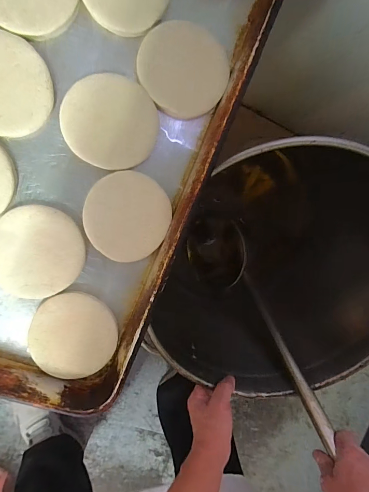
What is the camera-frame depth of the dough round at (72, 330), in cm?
35.5
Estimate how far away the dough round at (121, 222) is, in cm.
34.8
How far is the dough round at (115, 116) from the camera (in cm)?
33.0
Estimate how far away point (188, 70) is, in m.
0.34
